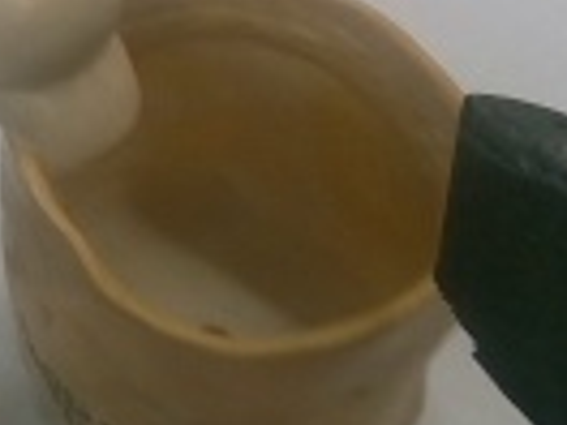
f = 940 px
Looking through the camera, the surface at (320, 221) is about 18.7cm away.
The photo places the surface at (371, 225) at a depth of 17.6cm.
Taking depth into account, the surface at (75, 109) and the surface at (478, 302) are 6.2cm apart.
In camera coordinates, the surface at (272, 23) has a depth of 16.5cm.
